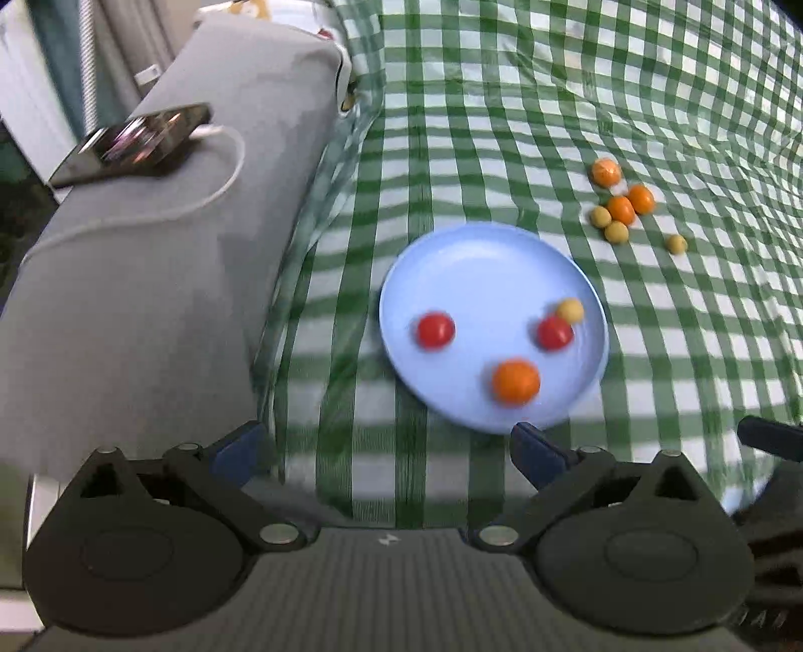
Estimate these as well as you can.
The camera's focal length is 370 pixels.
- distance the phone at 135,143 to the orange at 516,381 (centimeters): 34
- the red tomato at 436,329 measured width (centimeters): 3
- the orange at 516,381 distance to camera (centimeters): 26
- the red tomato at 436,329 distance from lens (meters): 0.29
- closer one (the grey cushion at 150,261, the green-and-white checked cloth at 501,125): grey cushion
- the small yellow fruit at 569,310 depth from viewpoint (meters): 0.30
